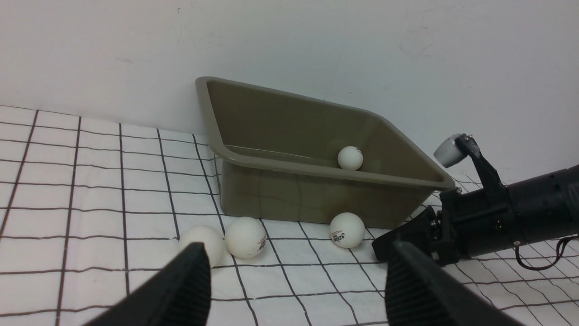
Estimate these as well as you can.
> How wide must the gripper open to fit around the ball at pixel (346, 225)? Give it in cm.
My estimate is 3.9 cm.
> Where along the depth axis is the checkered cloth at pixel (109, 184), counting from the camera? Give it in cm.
It's roughly 41.7 cm from the lens.
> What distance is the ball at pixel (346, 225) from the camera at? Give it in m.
I'd estimate 0.449 m.
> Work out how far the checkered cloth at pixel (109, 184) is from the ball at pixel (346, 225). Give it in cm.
Estimated: 25.2 cm.
